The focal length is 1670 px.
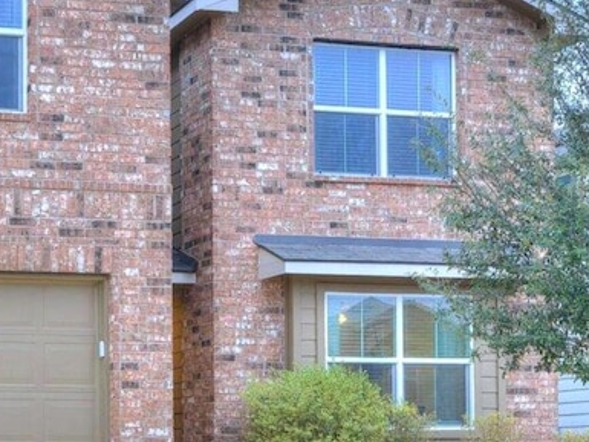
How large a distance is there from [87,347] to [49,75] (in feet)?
9.61

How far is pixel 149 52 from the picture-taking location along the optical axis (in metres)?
18.0

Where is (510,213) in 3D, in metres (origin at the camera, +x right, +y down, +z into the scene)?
(1.89, -0.07, 14.71)

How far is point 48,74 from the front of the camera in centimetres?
1765

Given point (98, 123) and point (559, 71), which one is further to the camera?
point (98, 123)

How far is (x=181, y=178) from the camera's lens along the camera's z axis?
68.0 ft

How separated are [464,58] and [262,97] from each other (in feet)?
8.61

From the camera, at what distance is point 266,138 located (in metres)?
19.8

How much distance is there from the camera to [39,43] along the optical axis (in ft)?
57.9

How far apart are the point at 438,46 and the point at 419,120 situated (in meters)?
0.97

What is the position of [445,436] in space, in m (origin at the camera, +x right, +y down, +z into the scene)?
(1.77, 2.52, 19.67)

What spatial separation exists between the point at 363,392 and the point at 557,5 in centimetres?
537

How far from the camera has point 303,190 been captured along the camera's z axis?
19864 mm

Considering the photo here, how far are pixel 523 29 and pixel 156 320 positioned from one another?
642cm

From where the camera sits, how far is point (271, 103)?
1981cm

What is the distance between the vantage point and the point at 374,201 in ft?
66.2

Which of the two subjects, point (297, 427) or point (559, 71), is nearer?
point (559, 71)

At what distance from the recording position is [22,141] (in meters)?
17.5

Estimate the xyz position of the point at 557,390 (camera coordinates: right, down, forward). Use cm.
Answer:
(325, 209, 2078)

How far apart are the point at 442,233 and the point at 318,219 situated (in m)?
1.61
